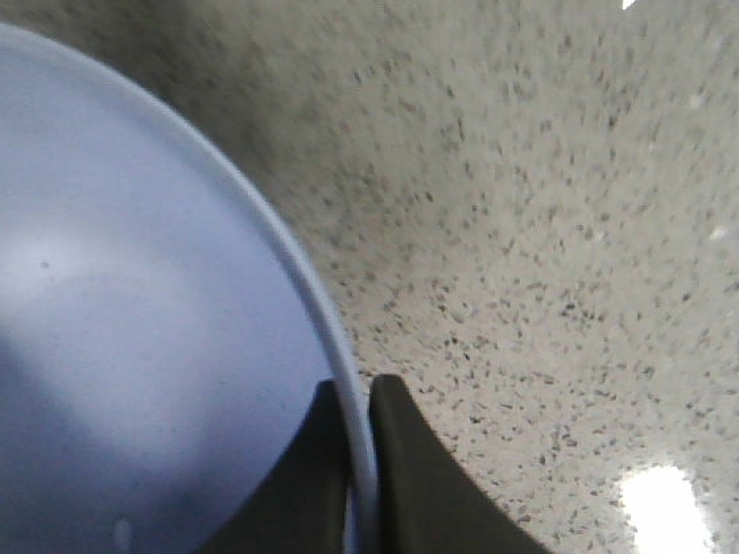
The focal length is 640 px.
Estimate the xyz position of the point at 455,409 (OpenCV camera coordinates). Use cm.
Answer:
(2.7, 4.1, 20.0)

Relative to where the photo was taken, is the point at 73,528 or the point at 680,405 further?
the point at 680,405

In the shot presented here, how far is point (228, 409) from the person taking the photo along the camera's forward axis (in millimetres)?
151

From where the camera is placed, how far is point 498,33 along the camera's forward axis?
19.8cm

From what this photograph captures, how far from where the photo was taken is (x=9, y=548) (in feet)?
0.512

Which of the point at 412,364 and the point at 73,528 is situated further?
the point at 412,364

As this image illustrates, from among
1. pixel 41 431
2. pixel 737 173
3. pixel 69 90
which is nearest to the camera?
pixel 69 90

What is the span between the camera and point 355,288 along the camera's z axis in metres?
0.201

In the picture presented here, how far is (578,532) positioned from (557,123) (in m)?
0.124

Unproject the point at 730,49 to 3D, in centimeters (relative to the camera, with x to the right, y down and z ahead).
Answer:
(10.9, -6.9, 19.5)

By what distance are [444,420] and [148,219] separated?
0.108 metres

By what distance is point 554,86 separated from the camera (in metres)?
0.197

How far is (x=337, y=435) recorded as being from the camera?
0.304ft

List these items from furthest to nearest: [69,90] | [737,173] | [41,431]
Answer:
[737,173]
[41,431]
[69,90]

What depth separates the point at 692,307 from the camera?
0.196 metres

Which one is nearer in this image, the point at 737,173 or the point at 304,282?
the point at 304,282

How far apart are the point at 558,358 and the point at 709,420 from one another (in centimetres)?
4.7

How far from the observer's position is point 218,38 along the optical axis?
8.01 inches

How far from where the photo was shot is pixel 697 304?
19.6 cm

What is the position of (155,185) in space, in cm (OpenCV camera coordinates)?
(-4.6, -2.0, 13.7)

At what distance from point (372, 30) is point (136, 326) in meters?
0.115

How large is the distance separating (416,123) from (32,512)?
14.7 cm

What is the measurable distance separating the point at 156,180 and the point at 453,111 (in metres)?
0.100
